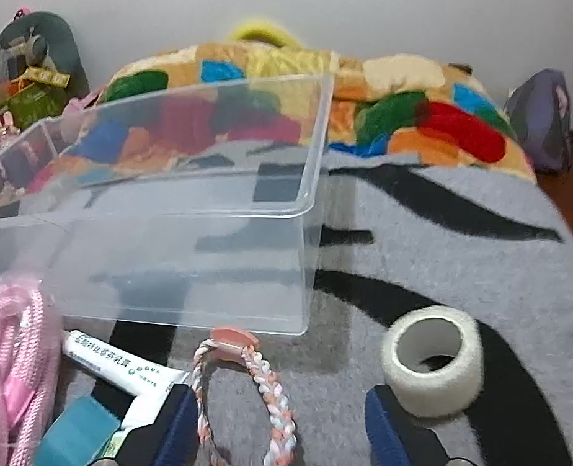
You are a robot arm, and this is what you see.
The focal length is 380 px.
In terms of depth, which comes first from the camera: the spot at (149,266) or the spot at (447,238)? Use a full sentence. Of the spot at (149,266) and the spot at (447,238), nearest the camera position is the spot at (149,266).
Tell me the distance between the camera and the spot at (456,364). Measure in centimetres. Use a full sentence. Relative to the camera, the spot at (456,364) sits at a depth of 11.5 cm.
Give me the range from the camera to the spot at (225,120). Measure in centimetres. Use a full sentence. Seen from the camera, the spot at (225,120) lies at a depth of 26.7 cm.
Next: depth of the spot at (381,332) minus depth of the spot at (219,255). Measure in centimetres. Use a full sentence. The depth of the spot at (381,332) minus the depth of the spot at (219,255) comes out to 2.2 cm.
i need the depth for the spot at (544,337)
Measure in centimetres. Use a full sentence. The range from the camera to the spot at (544,337) is 14.5 cm.
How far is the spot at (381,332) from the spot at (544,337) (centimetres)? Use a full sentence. The spot at (381,332) and the spot at (544,337) sit about 8.1 cm from each other.
